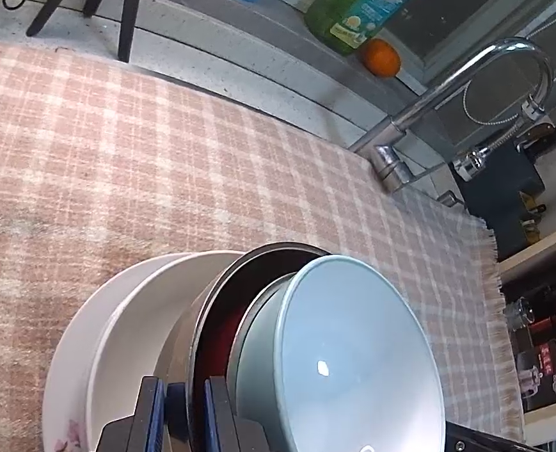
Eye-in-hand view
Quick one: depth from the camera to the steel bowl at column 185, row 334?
I'd say 117 millimeters.
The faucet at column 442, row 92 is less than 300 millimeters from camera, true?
no
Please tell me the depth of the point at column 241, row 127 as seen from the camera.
Roughly 390 millimeters from the viewpoint.
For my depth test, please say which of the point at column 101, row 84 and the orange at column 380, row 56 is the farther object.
The orange at column 380, row 56, it's more distant.
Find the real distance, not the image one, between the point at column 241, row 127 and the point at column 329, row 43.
Close to 277 millimeters.
